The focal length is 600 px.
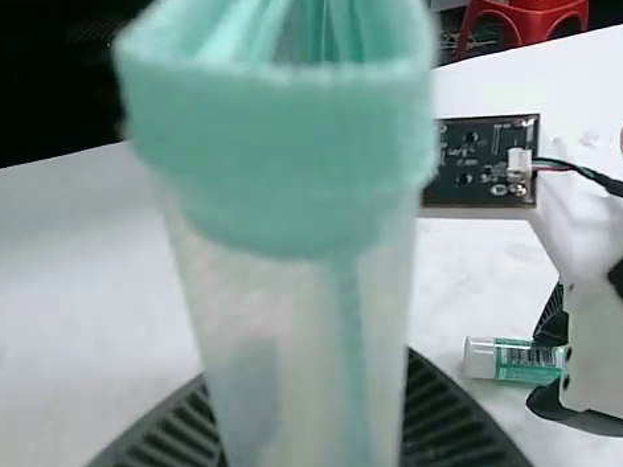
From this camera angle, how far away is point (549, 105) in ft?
1.56

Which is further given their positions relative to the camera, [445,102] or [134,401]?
[445,102]

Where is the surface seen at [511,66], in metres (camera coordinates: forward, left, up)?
(0.533, -0.178, 0.148)

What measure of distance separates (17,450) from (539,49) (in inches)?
20.62

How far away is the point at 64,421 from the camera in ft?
0.90

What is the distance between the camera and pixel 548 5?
1583 mm

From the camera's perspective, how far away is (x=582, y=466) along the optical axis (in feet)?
0.81

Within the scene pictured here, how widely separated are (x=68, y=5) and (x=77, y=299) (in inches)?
10.26

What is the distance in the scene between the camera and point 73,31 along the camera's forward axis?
0.48 metres

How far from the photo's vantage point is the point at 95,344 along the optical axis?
309 mm

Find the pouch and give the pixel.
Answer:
(294,245)

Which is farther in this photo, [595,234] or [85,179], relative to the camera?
[85,179]

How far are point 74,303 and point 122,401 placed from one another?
0.08m

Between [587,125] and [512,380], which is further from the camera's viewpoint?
[587,125]

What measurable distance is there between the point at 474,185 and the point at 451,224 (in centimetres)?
18.4

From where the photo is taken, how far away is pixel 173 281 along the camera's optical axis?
34.2cm

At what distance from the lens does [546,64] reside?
533mm

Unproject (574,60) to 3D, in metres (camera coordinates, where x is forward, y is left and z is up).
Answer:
(0.537, -0.236, 0.155)
